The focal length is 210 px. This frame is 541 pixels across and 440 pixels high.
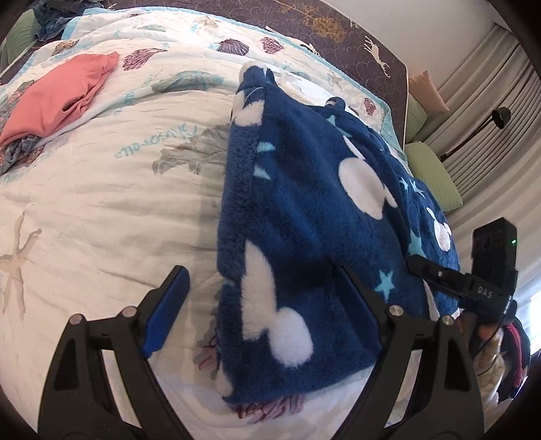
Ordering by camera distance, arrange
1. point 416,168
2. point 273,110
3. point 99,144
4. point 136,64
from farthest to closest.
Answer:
point 416,168 → point 136,64 → point 99,144 → point 273,110

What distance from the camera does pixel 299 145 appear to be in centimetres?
12.8

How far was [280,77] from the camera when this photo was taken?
1.192 feet

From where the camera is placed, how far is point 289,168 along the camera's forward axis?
4.71 inches

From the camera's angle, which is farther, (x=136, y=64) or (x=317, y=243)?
(x=136, y=64)

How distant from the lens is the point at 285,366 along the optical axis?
2.95 inches

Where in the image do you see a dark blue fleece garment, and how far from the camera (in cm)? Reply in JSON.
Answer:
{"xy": [304, 216], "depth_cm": 10.9}

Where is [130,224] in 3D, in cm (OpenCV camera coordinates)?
(-8.9, 0.7, 12.1)

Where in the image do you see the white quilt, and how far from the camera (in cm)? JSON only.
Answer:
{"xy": [101, 210], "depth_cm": 12.1}

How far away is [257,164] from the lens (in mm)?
114

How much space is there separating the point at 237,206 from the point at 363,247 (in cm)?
8.5

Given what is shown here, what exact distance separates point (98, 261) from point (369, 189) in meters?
0.21

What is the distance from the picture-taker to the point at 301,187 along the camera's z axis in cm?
11.6

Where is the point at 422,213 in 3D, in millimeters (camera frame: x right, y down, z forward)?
(238, -2, 241)

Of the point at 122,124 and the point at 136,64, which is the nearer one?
the point at 122,124

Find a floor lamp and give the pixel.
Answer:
(497, 116)

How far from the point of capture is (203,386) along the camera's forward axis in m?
0.08

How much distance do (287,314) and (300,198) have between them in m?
0.06

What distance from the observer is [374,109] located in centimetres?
83.7

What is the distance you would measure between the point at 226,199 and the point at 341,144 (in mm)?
112

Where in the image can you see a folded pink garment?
(57,98)
